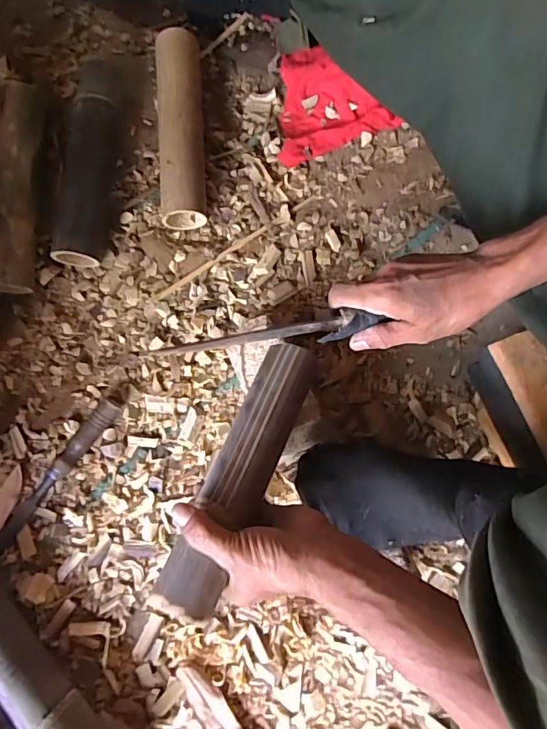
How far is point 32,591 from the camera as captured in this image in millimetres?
543

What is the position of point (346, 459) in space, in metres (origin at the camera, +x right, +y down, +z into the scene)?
(0.074, 0.097, 0.495)

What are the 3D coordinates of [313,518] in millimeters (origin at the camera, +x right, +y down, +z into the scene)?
(34, 133, 420)

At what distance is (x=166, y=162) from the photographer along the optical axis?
22.85 inches

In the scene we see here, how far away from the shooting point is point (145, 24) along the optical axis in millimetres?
671

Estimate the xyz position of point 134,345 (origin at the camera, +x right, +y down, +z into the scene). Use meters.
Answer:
(-0.174, -0.024, 0.602)

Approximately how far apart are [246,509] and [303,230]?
1.195ft

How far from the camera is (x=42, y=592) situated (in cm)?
54.2

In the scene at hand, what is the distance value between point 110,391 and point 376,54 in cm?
49.6

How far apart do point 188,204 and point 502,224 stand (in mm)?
349

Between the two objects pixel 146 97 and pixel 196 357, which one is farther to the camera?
pixel 146 97

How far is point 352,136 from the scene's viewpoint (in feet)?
2.041

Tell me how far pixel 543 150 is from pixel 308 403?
1.086 feet

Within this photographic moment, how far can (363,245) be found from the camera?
2.039ft

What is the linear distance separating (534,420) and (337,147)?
409 mm

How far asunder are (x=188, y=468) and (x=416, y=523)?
25.9 cm

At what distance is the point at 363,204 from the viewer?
2.052ft

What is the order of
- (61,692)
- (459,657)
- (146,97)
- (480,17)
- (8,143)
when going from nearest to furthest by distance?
(459,657)
(480,17)
(61,692)
(8,143)
(146,97)

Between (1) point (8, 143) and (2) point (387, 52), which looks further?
(1) point (8, 143)

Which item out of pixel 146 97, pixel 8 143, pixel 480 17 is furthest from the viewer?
pixel 146 97

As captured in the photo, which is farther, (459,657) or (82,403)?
(82,403)

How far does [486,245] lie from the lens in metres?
0.418

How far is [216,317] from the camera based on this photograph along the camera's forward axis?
0.604 meters
